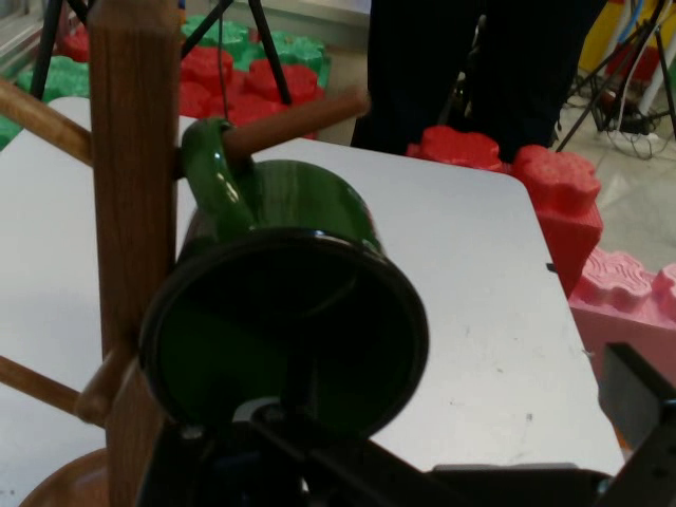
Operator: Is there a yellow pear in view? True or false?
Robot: False
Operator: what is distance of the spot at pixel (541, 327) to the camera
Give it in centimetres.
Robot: Roughly 60.0 cm.
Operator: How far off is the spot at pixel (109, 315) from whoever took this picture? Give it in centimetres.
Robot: 22.5 cm, roughly.
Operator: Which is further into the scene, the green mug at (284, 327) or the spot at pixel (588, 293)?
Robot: My answer is the spot at pixel (588, 293).
